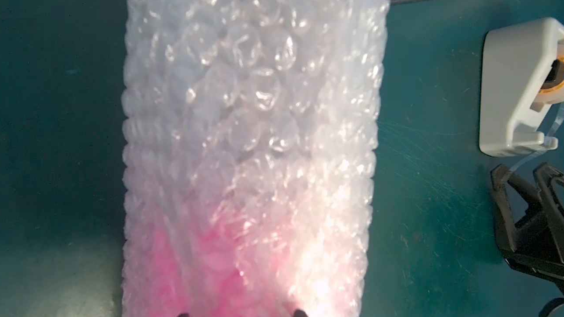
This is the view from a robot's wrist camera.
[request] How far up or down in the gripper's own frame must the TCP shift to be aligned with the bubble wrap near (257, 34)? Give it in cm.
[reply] up 8 centimetres
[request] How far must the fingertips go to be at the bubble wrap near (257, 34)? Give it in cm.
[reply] 8 centimetres
